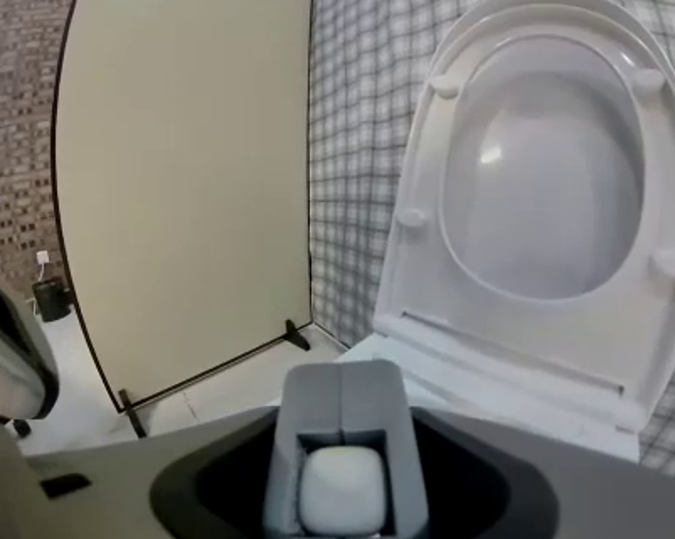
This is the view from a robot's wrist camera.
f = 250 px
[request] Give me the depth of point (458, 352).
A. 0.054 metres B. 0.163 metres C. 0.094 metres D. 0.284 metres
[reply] D
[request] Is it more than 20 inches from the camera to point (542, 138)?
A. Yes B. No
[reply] B
